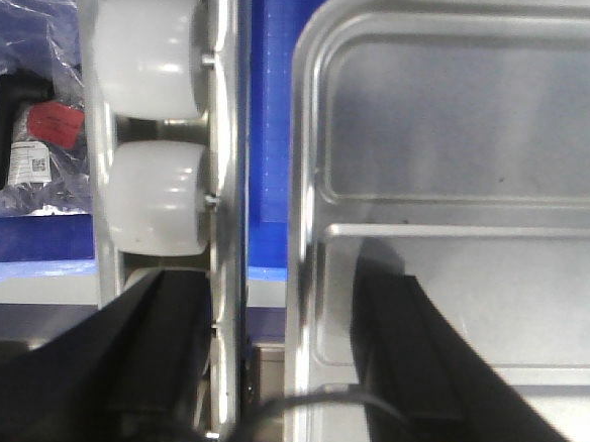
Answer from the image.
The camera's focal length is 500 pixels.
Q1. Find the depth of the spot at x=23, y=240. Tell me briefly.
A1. The spot at x=23, y=240 lies at roughly 53.3cm from the camera.

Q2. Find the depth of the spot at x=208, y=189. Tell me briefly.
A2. The spot at x=208, y=189 lies at roughly 14.2cm from the camera.

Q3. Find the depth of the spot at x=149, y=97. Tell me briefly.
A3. The spot at x=149, y=97 lies at roughly 12.7cm from the camera.

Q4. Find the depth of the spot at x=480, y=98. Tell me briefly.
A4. The spot at x=480, y=98 lies at roughly 11.7cm from the camera.

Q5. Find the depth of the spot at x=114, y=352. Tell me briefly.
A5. The spot at x=114, y=352 lies at roughly 8.1cm from the camera.

